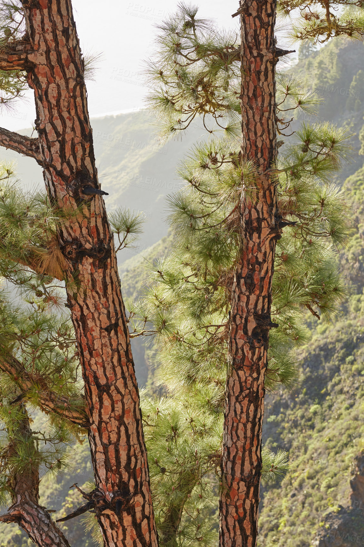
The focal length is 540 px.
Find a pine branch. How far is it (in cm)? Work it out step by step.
Position in the image: (78, 511)
Edges: (56, 522), (94, 502)
Apparent size = √((94 − 56)² + (522 − 502)²) = 43 px
Real size ≈ 27.0 cm
Depth = focal length × real size / apparent size = 540 × 27.0 / 43 = 339.1 cm
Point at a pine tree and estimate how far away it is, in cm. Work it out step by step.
Position in the image: (249, 215)
Edges: (249, 1), (249, 544)
Apparent size = 544 − 1 = 543 px
Real size ≈ 420.6 cm
Depth = focal length × real size / apparent size = 540 × 420.6 / 543 = 418.3 cm
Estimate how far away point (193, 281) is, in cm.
505.5
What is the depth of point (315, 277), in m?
5.010
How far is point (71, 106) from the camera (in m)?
3.242
